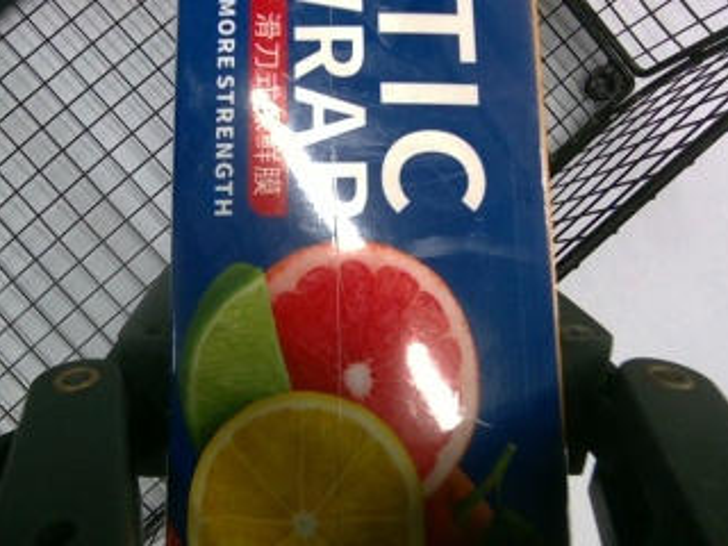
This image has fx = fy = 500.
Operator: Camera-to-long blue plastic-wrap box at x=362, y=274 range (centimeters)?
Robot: In camera coordinates, the long blue plastic-wrap box at x=362, y=274 has a depth of 6.9 cm.
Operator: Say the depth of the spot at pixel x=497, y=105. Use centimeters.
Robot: The camera sees the spot at pixel x=497, y=105 at a depth of 7.5 cm.
